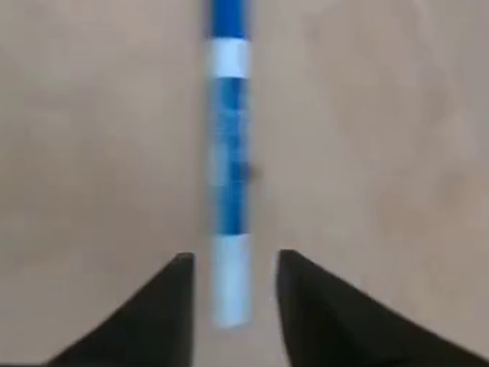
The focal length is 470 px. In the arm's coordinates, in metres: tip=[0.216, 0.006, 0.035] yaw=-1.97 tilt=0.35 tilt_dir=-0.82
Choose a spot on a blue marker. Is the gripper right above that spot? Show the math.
Blue marker: pixel (228, 46)
Where the gripper would land: (202, 242)
Error right in the image ≈ 0.007 m
Error up in the image ≈ 0.061 m
Image right, in the arm's axes = (cos(yaw), sin(yaw)) = (cos(-1.97), sin(-1.97)) = (-0.389, -0.921)
Image up, in the arm's axes = (-sin(yaw), cos(yaw)) = (0.921, -0.389)
Move = error right × image right + error up × image up = 0.007 × (-0.389, -0.921) + 0.061 × (0.921, -0.389) = (0.053, -0.030) m
Target = tip + move = (0.216, 0.006) + (0.053, -0.030) = (0.269, -0.024) m
Length of the move = √(0.053² + (-0.030)²) = 0.061 m
Lined up (within 0.02 m)? 0.061 ≥ 0.02, so no
